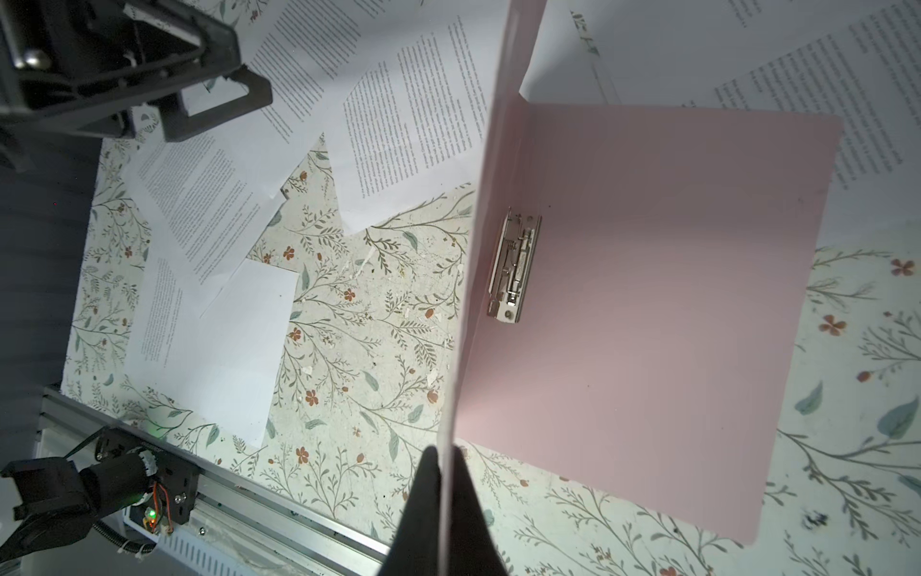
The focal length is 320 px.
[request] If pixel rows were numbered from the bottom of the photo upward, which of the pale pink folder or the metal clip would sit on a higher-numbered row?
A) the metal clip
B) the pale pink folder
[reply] A) the metal clip
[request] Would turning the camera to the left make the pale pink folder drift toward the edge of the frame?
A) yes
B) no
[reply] A) yes
